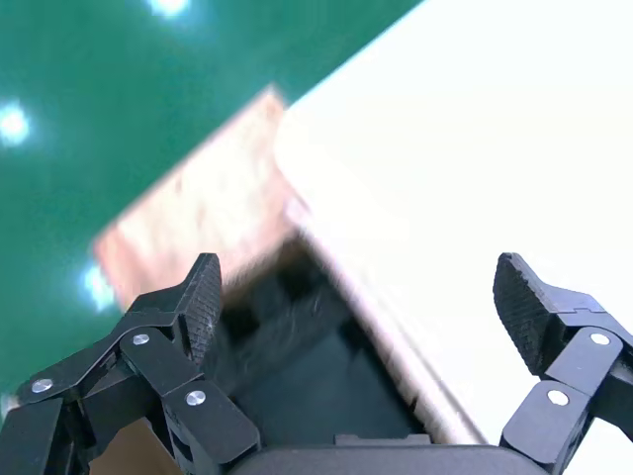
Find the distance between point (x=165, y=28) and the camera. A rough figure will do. 0.44 meters
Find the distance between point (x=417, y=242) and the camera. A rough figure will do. 0.40 meters
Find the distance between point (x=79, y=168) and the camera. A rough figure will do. 0.46 meters
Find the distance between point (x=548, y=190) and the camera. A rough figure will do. 0.39 meters
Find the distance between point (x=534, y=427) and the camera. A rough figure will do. 0.08 meters
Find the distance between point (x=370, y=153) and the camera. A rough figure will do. 0.41 meters
